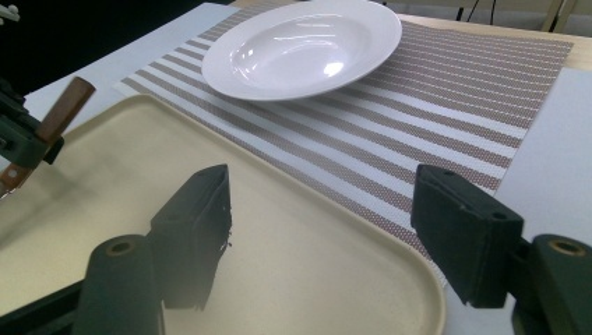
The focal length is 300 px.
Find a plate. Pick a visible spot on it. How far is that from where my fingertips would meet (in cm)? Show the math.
Where the fingertips would meet: pixel (319, 184), depth ≈ 11.2 cm
Plate: pixel (300, 45), depth ≈ 36.9 cm
Forward = object depth - fingertip depth = 36.9 - 11.2 = 25.7 cm
Right of the fingertips ≈ -0.2 cm
Down from the fingertips ≈ -15.5 cm
Distance = √(forward² + right² + down²) = √(25.7² + (-0.2)² + (-15.5)²) = 30.0 cm
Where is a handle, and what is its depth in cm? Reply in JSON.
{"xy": [66, 108], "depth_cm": 22.8}
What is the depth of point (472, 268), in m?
0.072
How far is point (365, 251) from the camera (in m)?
0.182
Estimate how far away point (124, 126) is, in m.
0.332
